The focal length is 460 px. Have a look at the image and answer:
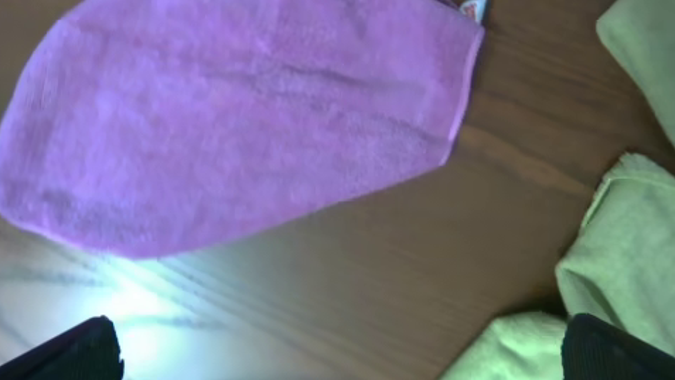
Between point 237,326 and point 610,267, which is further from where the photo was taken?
point 237,326

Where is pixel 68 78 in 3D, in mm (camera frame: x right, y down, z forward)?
(-187, -77, 314)

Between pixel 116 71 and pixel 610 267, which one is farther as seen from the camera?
pixel 116 71

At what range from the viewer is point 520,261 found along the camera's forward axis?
32.9 cm

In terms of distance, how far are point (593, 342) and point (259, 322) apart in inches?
10.83

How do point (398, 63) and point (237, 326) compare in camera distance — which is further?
point (237, 326)

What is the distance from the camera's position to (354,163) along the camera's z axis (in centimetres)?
31.4

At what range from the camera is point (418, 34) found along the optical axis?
0.981 ft

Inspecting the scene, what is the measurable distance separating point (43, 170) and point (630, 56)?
41.1 centimetres

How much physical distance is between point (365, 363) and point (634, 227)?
20.4cm

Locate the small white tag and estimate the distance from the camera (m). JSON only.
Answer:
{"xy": [476, 10], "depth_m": 0.305}

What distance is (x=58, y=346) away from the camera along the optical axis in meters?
0.077

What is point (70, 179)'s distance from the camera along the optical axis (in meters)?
0.321

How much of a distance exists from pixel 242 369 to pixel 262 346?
2.2 centimetres

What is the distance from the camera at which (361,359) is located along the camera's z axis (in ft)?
1.091

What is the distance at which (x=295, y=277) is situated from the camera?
1.080ft

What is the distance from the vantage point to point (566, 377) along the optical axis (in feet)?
0.316

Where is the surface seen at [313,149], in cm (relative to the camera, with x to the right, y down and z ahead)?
(-1.7, -2.8, 31.4)
